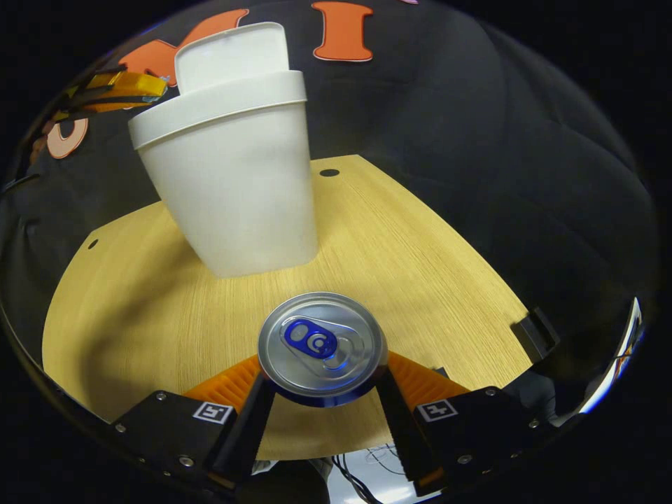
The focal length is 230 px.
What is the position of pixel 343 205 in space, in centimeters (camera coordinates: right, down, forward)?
(1.4, -9.7, 40.3)

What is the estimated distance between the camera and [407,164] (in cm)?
64.8

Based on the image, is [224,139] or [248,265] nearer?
[224,139]

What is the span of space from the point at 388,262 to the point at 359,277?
4.9cm

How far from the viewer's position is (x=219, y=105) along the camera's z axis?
0.129m

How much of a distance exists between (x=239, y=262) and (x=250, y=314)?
0.244 feet

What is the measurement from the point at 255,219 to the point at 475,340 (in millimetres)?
278

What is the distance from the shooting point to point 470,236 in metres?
0.705

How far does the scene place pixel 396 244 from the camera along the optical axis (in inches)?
12.41

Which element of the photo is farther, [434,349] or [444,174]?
[444,174]

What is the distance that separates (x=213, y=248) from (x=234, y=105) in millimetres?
177

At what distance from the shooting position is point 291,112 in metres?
0.161

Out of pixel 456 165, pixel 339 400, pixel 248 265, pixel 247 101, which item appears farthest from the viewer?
pixel 456 165

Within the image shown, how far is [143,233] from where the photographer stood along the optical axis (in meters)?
0.364

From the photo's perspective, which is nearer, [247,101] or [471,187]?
[247,101]

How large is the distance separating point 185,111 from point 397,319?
30.3 centimetres

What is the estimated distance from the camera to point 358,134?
591 millimetres

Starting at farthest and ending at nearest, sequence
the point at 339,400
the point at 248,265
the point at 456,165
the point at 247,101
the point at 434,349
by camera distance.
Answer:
the point at 456,165, the point at 248,265, the point at 434,349, the point at 247,101, the point at 339,400

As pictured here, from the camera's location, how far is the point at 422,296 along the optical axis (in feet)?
0.796

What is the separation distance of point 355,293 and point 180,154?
0.243 m

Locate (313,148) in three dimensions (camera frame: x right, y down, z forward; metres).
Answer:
(-0.059, -0.344, 0.588)

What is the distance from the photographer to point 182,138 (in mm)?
136

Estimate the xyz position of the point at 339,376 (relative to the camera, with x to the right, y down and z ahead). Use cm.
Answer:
(0.3, 6.9, 9.4)
